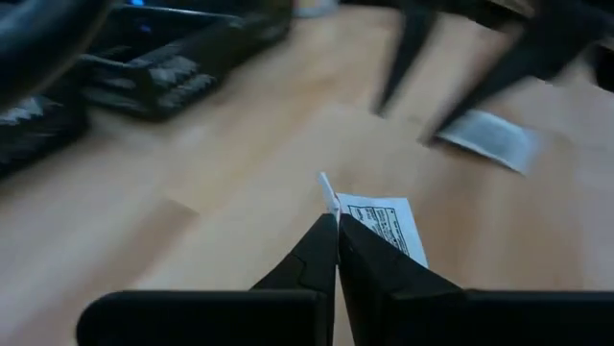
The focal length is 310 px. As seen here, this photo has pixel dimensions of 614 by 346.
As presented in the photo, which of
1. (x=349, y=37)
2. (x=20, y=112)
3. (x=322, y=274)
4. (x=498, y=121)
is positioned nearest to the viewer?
(x=322, y=274)

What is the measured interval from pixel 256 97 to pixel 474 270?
0.217 m

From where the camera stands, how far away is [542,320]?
36 millimetres

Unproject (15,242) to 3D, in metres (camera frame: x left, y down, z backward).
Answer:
(0.154, 0.035, -0.162)

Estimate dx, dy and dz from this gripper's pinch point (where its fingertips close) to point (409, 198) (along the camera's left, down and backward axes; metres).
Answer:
(-0.047, -0.006, -0.068)

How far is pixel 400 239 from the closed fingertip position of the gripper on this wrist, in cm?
2.6

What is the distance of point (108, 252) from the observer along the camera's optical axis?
6.13 inches

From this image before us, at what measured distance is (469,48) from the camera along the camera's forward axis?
36.1cm

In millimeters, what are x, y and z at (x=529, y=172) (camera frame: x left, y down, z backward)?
(-137, -2, -192)

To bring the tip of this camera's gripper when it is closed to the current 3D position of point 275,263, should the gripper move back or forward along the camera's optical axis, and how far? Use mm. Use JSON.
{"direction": "forward", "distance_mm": 38}

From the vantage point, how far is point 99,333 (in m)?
0.036

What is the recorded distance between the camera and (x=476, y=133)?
0.217 metres

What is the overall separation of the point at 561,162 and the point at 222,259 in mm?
215

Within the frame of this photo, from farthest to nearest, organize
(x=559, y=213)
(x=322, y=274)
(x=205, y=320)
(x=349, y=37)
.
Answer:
(x=349, y=37) → (x=559, y=213) → (x=322, y=274) → (x=205, y=320)

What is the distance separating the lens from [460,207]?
172mm

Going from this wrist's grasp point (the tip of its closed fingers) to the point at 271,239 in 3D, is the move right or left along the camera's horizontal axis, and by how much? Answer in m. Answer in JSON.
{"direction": "left", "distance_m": 0.029}

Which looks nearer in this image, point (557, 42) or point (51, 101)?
point (557, 42)

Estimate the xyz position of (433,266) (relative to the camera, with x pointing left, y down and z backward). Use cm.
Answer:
(-5.8, 4.2, -14.4)

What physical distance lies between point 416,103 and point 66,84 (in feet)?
0.855

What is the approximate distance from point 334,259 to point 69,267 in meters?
0.146

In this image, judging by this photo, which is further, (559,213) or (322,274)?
(559,213)

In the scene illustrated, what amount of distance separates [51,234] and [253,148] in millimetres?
124

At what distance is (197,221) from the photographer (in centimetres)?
17.0

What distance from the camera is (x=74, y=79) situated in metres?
0.209

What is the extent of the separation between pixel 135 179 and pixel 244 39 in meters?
0.182

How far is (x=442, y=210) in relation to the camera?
170mm

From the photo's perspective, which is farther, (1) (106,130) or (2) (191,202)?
(1) (106,130)
